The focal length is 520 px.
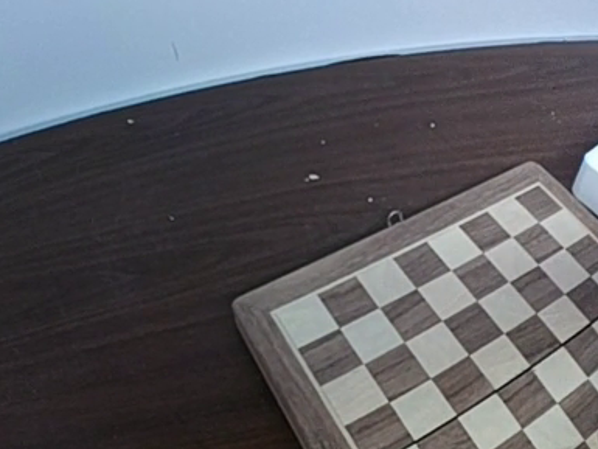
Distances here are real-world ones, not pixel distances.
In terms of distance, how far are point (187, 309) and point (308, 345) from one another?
102mm

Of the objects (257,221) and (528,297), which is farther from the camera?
(257,221)

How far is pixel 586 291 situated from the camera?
1.110 ft

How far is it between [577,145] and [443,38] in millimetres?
231

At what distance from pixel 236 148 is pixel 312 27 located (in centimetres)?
19.3

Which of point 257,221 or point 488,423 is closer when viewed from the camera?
point 488,423

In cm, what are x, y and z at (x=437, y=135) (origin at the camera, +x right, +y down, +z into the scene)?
(13.3, -8.6, 49.0)

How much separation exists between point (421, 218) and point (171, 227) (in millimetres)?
203

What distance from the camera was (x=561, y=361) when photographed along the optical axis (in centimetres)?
30.5

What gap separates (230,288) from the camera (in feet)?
1.260

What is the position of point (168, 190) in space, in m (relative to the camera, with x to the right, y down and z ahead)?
(-0.116, -0.031, 0.458)

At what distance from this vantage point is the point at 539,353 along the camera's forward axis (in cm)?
30.9

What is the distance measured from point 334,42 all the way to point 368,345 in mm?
400

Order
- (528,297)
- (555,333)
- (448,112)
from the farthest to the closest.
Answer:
1. (448,112)
2. (528,297)
3. (555,333)

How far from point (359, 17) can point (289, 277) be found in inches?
14.26

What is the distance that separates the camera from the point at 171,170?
18.70 inches

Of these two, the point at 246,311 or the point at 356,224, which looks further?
the point at 356,224

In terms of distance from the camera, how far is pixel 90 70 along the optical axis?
54.1 centimetres

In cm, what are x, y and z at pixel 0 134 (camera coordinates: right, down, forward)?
(-35.1, -11.4, 54.7)

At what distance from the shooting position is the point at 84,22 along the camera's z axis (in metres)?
0.499

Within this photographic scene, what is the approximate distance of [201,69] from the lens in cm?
58.1

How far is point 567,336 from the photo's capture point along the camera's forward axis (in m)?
0.316

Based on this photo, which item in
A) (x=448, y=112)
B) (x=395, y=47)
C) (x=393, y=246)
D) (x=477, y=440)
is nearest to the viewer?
(x=477, y=440)
